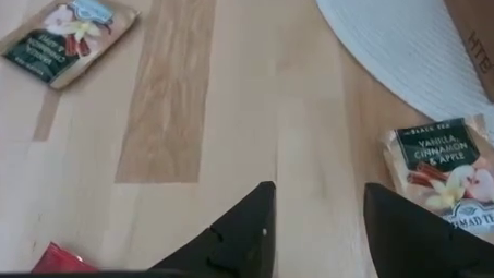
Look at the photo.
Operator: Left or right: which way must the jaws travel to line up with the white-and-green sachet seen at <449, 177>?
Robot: right
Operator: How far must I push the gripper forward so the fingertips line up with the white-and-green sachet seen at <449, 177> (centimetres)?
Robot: 7.5 cm
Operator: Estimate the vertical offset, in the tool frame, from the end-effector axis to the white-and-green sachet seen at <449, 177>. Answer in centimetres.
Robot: down: 3.3 cm
